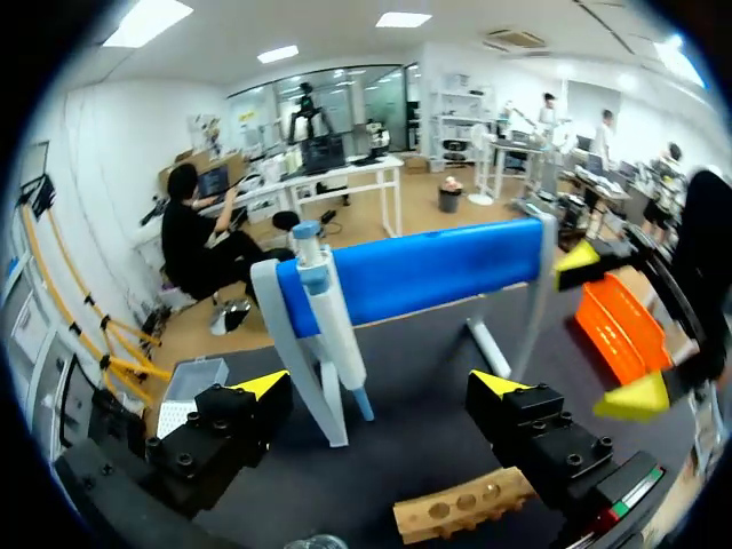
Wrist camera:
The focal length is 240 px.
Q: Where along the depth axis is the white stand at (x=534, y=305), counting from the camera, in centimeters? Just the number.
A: 24.8
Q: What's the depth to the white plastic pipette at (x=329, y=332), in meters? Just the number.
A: 0.173
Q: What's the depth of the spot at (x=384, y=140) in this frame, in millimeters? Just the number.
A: 1482
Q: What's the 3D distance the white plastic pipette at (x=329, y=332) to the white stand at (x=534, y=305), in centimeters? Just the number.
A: 23.7
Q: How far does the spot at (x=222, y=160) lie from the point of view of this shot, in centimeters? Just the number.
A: 245.9
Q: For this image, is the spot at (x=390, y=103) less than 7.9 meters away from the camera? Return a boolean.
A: True
